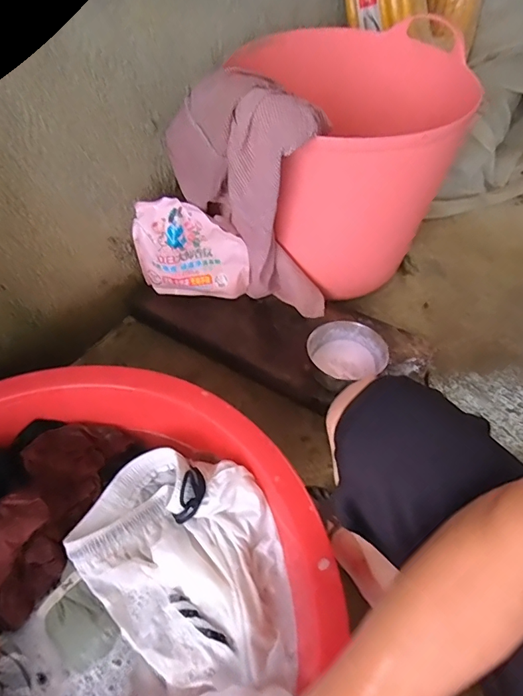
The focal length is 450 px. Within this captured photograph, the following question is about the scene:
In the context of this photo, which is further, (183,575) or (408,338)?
(408,338)

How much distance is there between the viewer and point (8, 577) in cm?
55.7

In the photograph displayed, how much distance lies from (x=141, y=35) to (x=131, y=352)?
0.550m

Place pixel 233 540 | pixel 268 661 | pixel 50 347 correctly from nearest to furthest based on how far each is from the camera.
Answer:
1. pixel 268 661
2. pixel 233 540
3. pixel 50 347

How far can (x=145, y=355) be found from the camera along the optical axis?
3.045ft

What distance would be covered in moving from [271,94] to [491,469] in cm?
56.2

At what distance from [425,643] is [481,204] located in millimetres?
1139

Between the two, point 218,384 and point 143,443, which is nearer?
point 143,443

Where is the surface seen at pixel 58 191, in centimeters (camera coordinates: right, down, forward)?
(-31.5, -24.4, 70.4)

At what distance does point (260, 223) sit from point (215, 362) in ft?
1.016

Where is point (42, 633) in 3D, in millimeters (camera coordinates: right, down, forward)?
(-266, 347, 551)

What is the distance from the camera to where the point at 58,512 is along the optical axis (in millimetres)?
644

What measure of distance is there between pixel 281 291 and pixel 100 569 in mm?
577

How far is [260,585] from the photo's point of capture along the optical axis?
0.582 metres

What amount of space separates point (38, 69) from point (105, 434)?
20.64 inches

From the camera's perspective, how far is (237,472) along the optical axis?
1.986 ft

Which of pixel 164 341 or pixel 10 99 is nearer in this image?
pixel 10 99

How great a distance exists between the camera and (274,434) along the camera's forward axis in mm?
836

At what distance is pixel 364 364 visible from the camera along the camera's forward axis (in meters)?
0.823

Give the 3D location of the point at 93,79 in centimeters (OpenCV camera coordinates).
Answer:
(-24.9, -39.9, 67.3)

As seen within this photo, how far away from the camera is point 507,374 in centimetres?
88.7

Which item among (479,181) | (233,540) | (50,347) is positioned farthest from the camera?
(479,181)

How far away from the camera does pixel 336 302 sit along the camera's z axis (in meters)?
0.954
